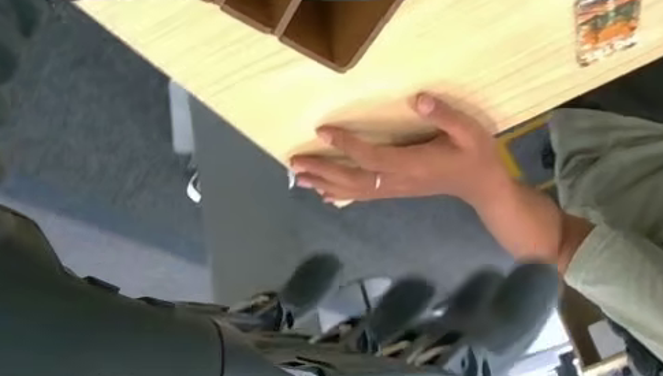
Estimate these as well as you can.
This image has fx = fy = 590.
what's the real distance the surface at <369, 171> to the surface at <652, 211>
A) 18.3 in B) 1.7 in C) 3.8 in D) 8.3 in
A
Tell me how far into the scene the surface at <480, 146> sits, measured from the camera.
A) 21.3 in B) 34.8 in C) 13.1 in
A
Along the viewing direction, how far away is the surface at <436, 148>?
A) 21.3 in B) 2.4 in C) 5.0 in D) 10.4 in
A
Is the surface at <369, 171> in front of the surface at <283, 2>, as seen from the camera?
A) No B) Yes
A
please estimate depth for the surface at <19, 172>
A) 46.5 in B) 69.2 in
B
